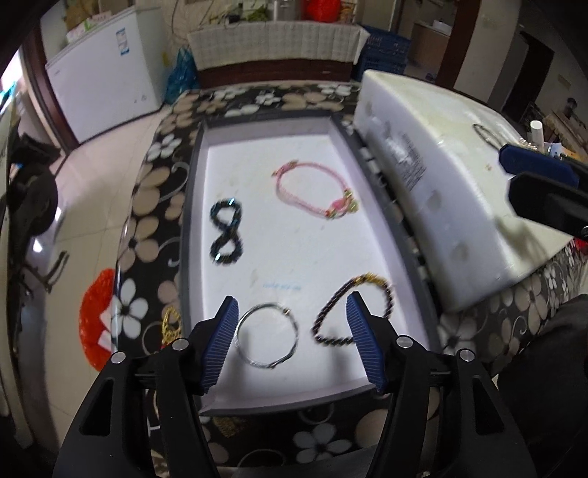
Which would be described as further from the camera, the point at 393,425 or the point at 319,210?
the point at 319,210

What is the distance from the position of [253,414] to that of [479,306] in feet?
0.76

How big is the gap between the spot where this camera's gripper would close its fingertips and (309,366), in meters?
0.06

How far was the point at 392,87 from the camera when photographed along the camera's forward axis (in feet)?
0.63

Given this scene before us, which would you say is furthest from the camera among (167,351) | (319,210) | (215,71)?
(215,71)

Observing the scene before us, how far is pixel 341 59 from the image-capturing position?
118.2cm

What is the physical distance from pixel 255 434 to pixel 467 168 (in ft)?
0.84

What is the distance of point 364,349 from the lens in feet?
0.28

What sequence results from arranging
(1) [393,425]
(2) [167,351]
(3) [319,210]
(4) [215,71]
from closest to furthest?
(1) [393,425] < (2) [167,351] < (3) [319,210] < (4) [215,71]

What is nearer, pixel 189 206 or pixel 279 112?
pixel 189 206

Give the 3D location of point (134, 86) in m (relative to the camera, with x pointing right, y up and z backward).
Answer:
(-1.000, 0.980, -0.888)

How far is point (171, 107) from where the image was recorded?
330mm

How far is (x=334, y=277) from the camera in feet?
0.60

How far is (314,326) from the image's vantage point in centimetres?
16.3

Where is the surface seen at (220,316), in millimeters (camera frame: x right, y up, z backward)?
(-34, -33, -96)

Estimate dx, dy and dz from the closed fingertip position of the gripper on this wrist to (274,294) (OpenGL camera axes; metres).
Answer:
(-0.015, -0.005, -0.043)

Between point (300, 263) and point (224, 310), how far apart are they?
95 mm

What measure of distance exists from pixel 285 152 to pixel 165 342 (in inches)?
9.27

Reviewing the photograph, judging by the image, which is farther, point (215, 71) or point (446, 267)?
point (215, 71)

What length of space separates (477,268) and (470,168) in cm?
7.8

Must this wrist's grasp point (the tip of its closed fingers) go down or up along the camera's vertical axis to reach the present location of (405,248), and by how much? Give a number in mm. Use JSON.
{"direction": "up", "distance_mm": 31}

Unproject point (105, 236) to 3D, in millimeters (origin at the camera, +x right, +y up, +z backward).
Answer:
(-761, 29, -676)

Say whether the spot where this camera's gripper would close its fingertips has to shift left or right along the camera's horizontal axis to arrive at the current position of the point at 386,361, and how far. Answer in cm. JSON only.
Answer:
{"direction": "right", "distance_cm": 3.3}

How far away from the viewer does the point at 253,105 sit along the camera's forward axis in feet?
1.05

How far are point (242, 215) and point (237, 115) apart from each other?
132mm

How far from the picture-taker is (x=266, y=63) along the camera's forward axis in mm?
1180

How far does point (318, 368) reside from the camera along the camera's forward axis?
14.8 centimetres
